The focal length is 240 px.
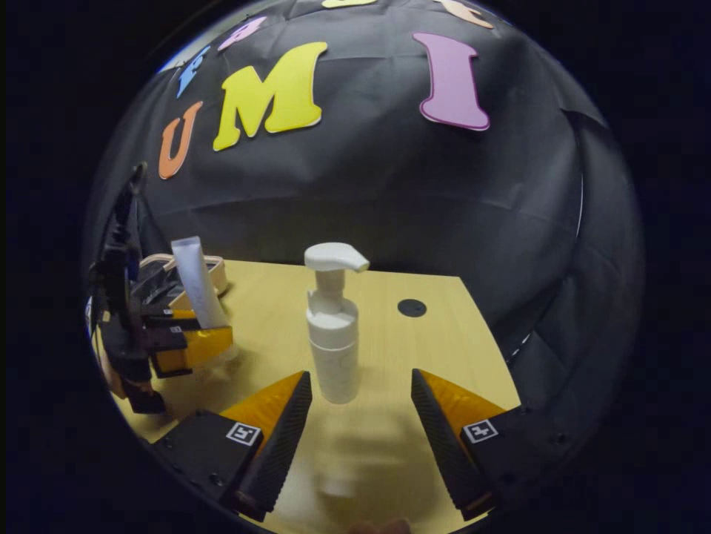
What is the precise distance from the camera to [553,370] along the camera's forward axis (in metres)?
0.580

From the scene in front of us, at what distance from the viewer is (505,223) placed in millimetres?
523

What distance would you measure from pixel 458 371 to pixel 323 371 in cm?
21.7

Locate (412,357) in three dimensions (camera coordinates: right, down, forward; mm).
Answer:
(90, 157, 347)

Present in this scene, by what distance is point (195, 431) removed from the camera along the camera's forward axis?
0.183ft

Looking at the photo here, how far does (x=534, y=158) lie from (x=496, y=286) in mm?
424

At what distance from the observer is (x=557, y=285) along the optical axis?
0.592m

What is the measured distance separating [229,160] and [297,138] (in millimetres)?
218

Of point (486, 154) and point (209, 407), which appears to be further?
point (486, 154)

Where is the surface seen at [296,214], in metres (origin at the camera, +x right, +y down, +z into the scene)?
(-0.148, -0.154, 0.599)

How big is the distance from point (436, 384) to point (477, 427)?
53 mm

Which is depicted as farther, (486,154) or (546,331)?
(546,331)

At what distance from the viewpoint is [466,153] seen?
457 millimetres

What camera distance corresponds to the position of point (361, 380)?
0.306 metres

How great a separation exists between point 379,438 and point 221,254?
2.418 feet

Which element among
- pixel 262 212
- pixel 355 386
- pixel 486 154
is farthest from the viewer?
pixel 262 212

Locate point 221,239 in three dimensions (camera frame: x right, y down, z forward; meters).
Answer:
(-0.417, -0.109, 0.681)

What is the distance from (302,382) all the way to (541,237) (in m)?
0.697

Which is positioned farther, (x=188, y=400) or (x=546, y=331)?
(x=546, y=331)

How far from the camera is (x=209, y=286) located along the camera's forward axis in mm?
234

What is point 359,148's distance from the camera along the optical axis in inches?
18.83

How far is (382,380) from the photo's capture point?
0.999ft

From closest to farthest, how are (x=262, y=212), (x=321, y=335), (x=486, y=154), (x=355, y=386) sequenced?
(x=321, y=335), (x=355, y=386), (x=486, y=154), (x=262, y=212)
